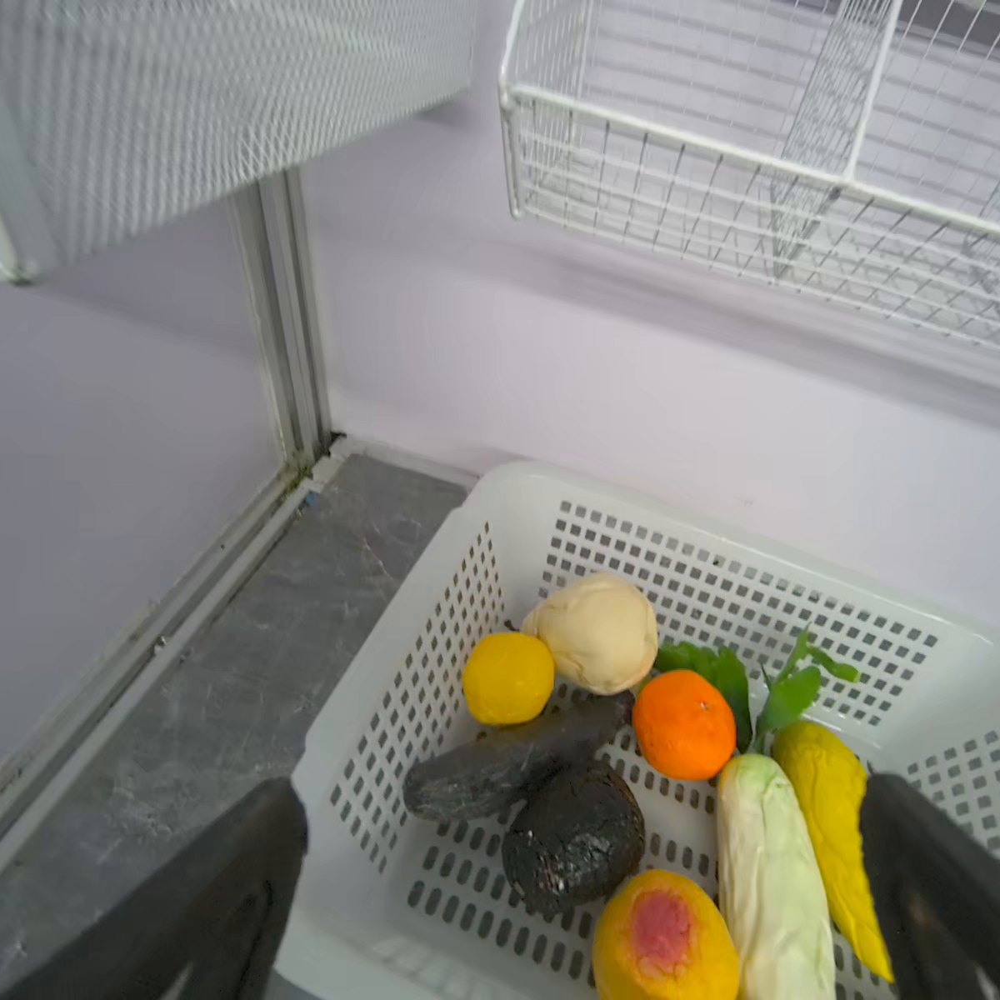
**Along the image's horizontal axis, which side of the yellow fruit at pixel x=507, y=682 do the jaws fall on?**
right

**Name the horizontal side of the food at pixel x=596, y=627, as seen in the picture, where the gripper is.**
left

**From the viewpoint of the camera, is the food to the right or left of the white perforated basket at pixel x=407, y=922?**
right

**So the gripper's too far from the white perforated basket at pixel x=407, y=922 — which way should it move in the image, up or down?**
down

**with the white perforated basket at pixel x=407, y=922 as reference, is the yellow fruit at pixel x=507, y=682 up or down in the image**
up

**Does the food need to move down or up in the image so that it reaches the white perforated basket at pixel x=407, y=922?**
down

